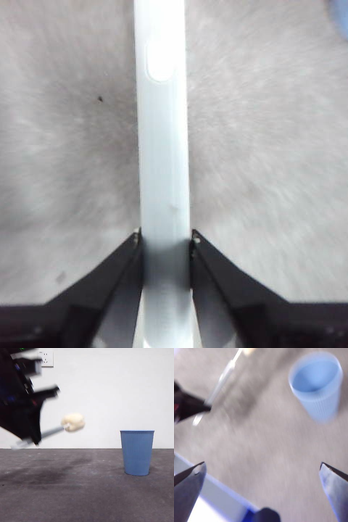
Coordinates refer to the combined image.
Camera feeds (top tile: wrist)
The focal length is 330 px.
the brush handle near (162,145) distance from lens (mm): 118
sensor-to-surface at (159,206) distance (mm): 117
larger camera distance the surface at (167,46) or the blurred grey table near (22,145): blurred grey table near (22,145)
